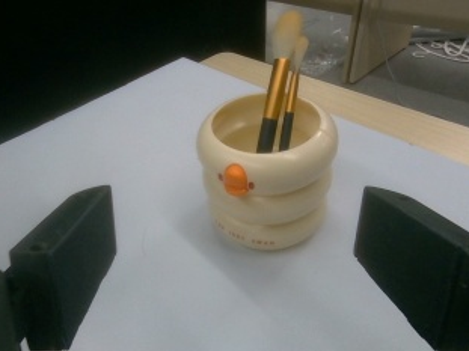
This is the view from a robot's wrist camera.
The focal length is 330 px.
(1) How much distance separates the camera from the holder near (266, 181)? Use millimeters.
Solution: 211 mm
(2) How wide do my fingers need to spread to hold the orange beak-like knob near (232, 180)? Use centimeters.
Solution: 1.7 cm
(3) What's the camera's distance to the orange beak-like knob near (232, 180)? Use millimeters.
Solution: 214 mm
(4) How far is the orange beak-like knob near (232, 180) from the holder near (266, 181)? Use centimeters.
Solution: 2.1 cm
